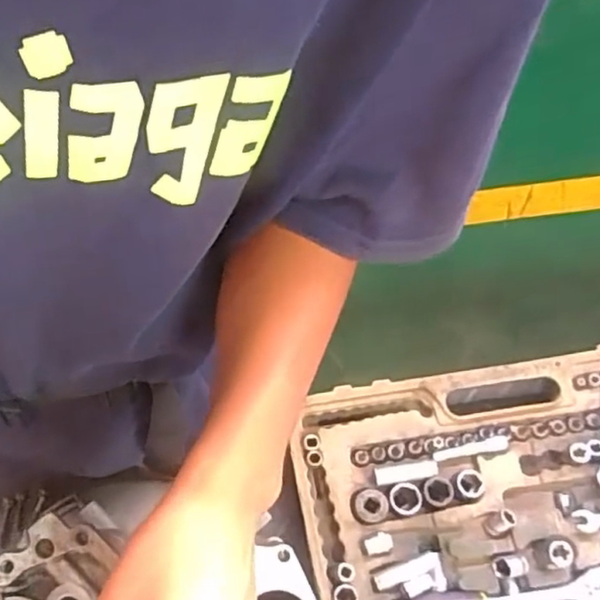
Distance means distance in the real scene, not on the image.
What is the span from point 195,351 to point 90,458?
0.515ft

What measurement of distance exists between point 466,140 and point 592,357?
0.465 meters

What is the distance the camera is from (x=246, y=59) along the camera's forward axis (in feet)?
0.827

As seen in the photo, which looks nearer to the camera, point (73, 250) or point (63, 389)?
point (73, 250)

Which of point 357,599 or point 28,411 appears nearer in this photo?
point 28,411

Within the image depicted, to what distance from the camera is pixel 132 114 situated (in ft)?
0.796

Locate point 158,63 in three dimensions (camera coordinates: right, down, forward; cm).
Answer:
(-5.3, -8.4, 23.3)

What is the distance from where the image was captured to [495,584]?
617 mm

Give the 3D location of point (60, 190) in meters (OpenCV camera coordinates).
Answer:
(-0.102, -0.046, 0.256)

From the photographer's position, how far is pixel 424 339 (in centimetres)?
157.7

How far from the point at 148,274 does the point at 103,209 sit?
0.051m

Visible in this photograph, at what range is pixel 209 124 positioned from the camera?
0.870 ft

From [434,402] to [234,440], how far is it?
0.427m

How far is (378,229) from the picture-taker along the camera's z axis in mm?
355

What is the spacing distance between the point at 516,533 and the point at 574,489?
8.4 cm

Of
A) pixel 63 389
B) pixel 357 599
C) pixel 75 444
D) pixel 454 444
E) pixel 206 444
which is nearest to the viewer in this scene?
pixel 206 444

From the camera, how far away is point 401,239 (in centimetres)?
35.9

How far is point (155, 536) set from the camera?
0.273m

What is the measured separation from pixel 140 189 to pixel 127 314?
0.082m

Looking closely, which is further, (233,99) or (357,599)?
(357,599)

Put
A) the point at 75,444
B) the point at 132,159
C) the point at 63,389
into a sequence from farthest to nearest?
the point at 75,444, the point at 63,389, the point at 132,159

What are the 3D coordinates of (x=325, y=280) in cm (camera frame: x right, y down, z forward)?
(1.3, -0.9, 36.3)

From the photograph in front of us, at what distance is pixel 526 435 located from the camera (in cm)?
69.1
